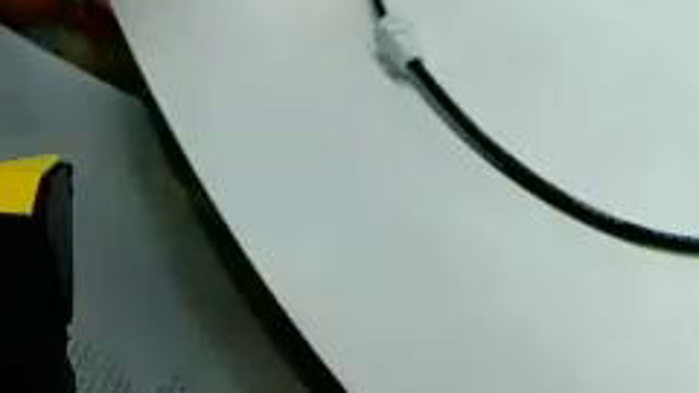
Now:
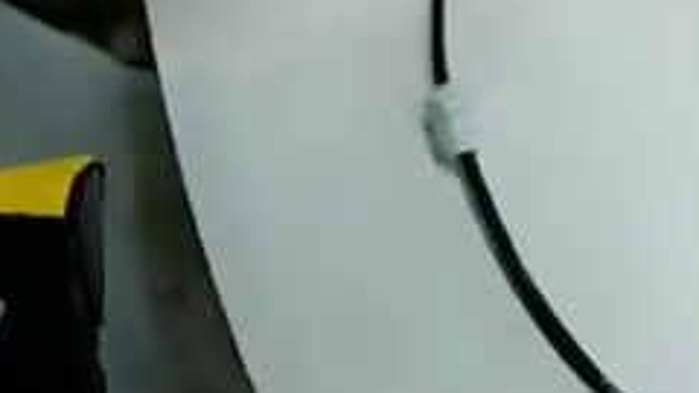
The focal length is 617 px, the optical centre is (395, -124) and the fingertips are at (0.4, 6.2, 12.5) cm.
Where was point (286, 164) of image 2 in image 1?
[269, 117]
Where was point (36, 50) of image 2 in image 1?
[37, 73]
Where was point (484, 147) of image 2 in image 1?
[430, 62]
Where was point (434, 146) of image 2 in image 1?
[388, 68]
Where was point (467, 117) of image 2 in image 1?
[410, 36]
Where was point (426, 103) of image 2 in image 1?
[375, 38]
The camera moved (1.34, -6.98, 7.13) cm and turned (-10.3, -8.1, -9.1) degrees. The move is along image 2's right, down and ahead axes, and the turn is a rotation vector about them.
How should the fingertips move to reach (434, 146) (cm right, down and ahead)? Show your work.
Match in image 1: (388, 68)
Lens distortion: noticeable, but triangulation still works here
Corrected for the turn = (388, 68) rotated by (10.3, 8.1, 9.1) degrees = (453, -44)
Parallax in y = -44 - 146 = -190 px
Pixels from centre = -44 - (-124) = 80 px
Depth = (focal length * move down - pixels from centre * move ahead) / parallax = (617 * (-6.98) - 80 * 7.13) / (-190) = (-4306.66 - 570.4) / (-190) = -4877.06 / (-190) = 25.7 cm
Right of the camera ≈ 1.8 cm
Down from the camera ≈ 12.1 cm
From the fingertips = (right, down, depth) - fingertips = (1.8, 12.1, 25.7) - (0.4, 6.2, 12.5) = (1.4, 5.9, 13.2) cm
Between the fingers? no
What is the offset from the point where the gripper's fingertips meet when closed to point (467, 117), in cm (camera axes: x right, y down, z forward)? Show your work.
Match in image 1: (410, 36)
Lens distortion: noticeable, but triangulation still works here
Corrected for the turn = (410, 36) rotated by (10.3, 8.1, 9.1) degrees = (480, -70)
Parallax in y = -70 - 117 = -187 px
Pixels from centre = -70 - (-124) = 54 px
Depth = (focal length * move down - pixels from centre * move ahead) / parallax = (617 * (-6.98) - 54 * 7.13) / (-187) = (-4306.66 - 385.02) / (-187) = -4691.68 / (-187) = 25.1 cm
Right of the camera ≈ 3.1 cm
Down from the camera ≈ 10.4 cm
From the fingertips = (right, down, depth) - fingertips = (3.1, 10.4, 25.1) - (0.4, 6.2, 12.5) = (2.7, 4.2, 12.6) cm
Between the fingers? no
